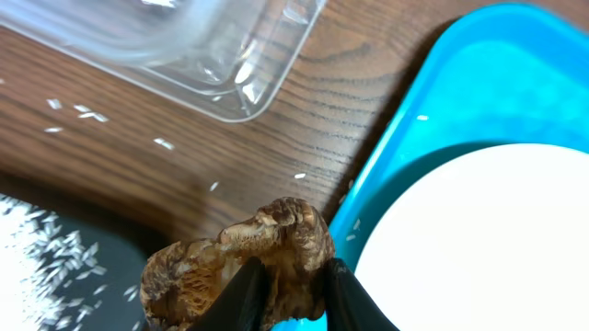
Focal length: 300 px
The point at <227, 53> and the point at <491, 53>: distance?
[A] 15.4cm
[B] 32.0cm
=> A
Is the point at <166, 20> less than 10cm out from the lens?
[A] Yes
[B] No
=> B
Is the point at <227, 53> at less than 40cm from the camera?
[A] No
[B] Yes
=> B
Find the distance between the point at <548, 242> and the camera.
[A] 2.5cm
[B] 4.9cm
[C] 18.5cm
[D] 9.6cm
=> C
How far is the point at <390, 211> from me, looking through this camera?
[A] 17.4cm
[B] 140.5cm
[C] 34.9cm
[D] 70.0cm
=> A
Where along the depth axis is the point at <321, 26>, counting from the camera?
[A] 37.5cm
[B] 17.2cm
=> B
